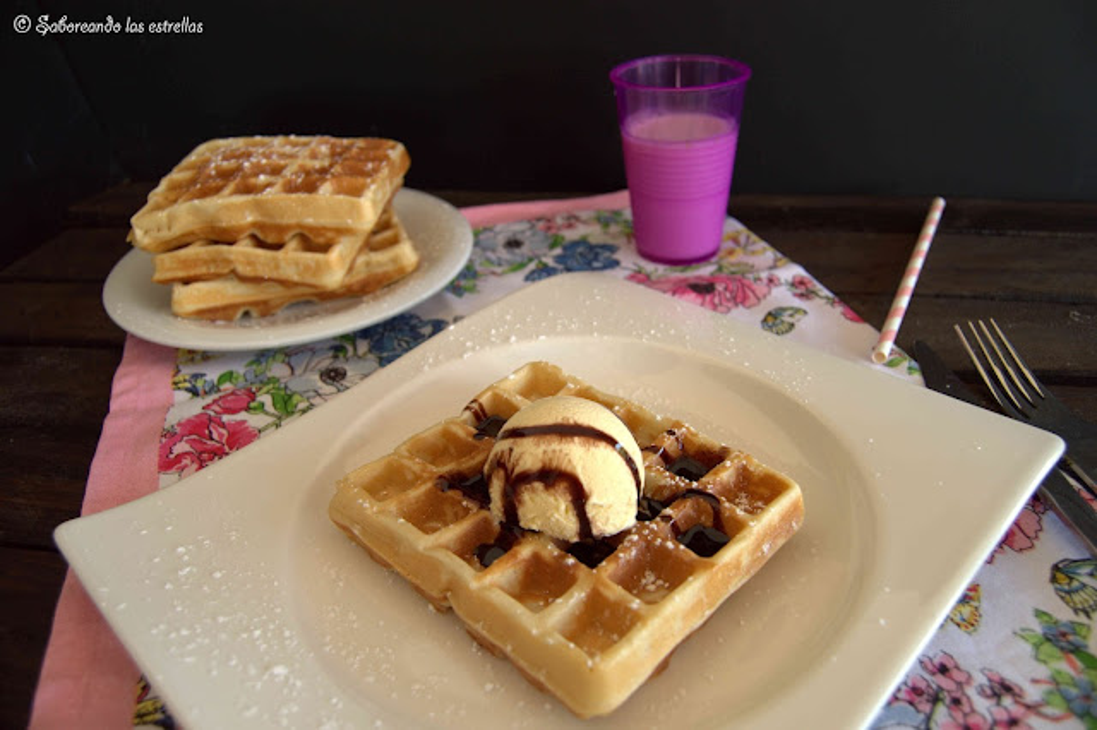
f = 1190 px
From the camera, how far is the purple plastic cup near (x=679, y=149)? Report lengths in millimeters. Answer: 587 mm.
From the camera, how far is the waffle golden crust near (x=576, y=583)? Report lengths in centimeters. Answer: 39.0 cm.
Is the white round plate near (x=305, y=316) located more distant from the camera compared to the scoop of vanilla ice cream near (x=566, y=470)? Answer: Yes.
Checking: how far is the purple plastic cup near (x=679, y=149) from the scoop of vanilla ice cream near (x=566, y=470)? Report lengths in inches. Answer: 9.6 in.
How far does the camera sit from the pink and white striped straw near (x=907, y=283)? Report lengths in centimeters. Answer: 56.3 cm.
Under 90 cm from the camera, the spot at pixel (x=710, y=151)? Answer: Yes.
